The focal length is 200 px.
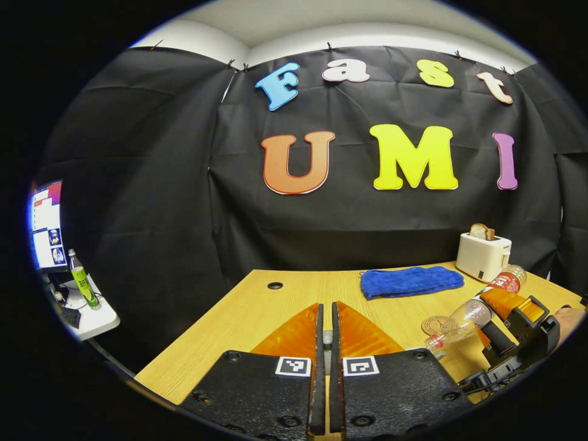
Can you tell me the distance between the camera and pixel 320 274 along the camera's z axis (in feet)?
2.322

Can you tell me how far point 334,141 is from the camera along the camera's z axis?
2.298ft

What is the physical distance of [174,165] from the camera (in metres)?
0.662

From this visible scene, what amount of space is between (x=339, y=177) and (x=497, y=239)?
639 millimetres

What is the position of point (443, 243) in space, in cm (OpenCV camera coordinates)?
(56.9, 10.2, 58.7)

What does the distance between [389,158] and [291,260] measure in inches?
23.14

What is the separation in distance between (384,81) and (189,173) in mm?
949

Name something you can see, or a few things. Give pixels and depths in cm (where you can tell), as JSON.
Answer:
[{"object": "side desk", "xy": [87, 315]}, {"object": "wooden table", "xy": [258, 306], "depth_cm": 49.3}, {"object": "tipped bottle", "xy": [468, 317]}, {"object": "white toaster", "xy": [482, 256], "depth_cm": 38.8}, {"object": "coaster", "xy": [437, 323], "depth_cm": 29.6}, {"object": "folded blue towel", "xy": [410, 283], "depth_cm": 47.7}]

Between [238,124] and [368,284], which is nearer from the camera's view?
[368,284]

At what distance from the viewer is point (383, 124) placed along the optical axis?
61.1 centimetres

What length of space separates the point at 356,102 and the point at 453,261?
86.5 cm

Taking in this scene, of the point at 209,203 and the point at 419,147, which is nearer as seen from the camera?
the point at 419,147

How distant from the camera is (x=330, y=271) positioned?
0.743 metres

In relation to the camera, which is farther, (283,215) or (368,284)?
(283,215)

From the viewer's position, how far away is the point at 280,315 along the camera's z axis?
0.445 m

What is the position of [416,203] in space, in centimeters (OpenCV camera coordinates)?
(43.5, -7.4, 60.1)

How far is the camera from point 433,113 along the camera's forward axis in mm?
531

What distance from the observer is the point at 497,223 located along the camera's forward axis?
0.471 metres
